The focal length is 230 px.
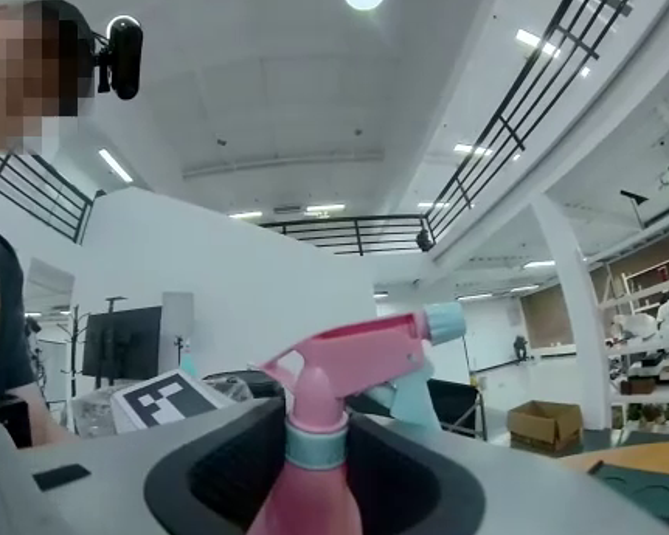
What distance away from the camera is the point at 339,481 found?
0.069m

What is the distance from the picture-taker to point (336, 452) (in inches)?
2.81

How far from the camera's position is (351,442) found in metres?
0.073

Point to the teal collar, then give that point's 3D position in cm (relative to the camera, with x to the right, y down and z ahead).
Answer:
(314, 441), at (-0.7, 6.3, 7.1)

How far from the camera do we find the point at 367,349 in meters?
0.087

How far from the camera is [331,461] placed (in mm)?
70

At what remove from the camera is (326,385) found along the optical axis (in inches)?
3.21

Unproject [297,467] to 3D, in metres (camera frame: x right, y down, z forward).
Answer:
(-0.013, 0.075, 0.070)

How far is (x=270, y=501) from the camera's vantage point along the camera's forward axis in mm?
64

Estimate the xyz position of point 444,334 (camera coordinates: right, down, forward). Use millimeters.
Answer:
(47, 28, 92)

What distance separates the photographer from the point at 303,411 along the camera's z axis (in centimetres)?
7.7
